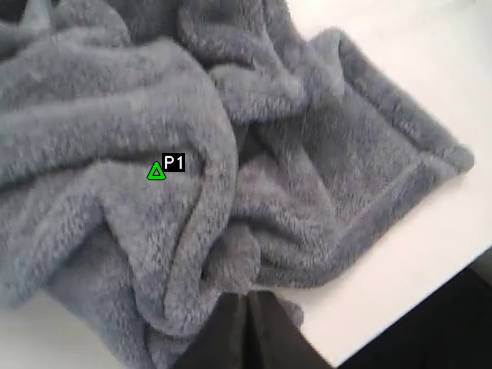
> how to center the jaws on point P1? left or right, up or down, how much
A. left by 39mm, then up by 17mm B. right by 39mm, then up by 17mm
A.
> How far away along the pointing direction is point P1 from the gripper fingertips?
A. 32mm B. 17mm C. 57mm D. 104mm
D.
